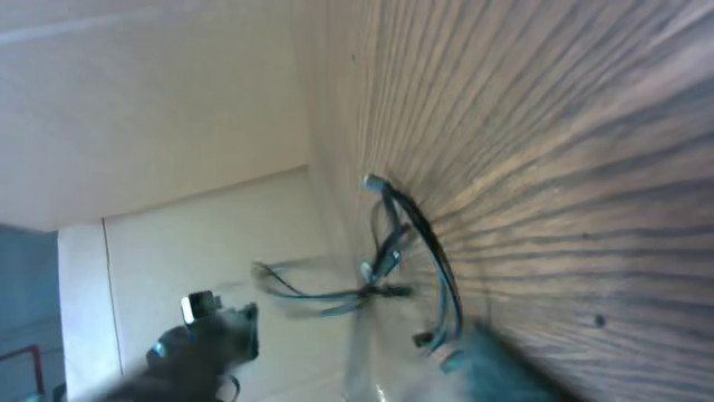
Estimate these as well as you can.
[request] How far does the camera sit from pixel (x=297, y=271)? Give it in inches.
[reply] roughly 42.6 inches
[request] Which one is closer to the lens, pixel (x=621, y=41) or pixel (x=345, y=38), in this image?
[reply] pixel (x=621, y=41)
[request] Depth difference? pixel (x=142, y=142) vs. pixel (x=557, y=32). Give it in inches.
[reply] roughly 25.2 inches
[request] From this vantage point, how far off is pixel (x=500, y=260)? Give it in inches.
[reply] roughly 6.2 inches
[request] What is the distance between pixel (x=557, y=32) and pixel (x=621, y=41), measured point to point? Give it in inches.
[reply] roughly 0.7 inches
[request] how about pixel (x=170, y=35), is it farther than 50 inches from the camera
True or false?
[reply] false
